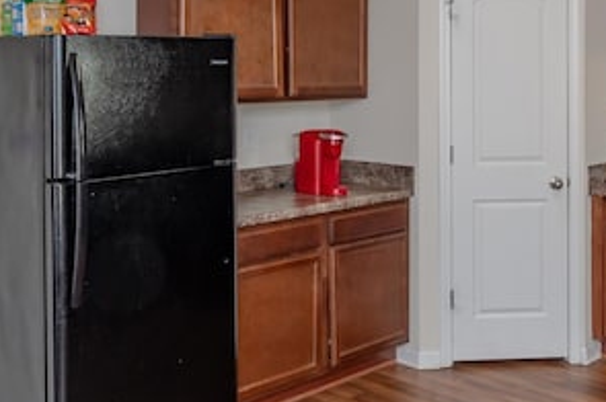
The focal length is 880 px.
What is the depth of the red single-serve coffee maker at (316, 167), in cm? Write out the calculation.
Edges: (319, 129), (319, 197)
Physical span ≈ 33.2 cm
Apparent span = 197 − 129 = 68 px
Depth = focal length × physical span ÷ apparent span = 880 × 33.2 ÷ 68 = 429.6 cm
